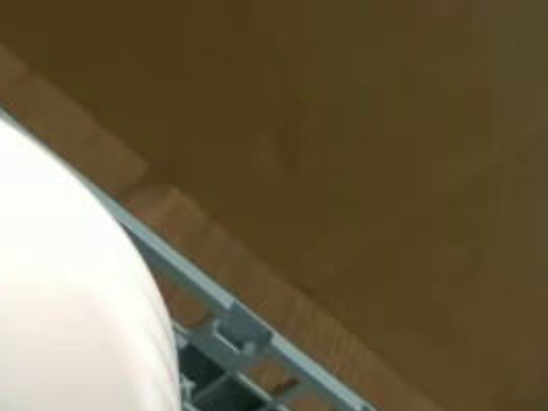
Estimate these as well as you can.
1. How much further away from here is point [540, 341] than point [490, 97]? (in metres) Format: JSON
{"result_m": 0.092}
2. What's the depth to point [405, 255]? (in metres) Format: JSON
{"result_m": 0.515}
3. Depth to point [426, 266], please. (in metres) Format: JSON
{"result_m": 0.516}
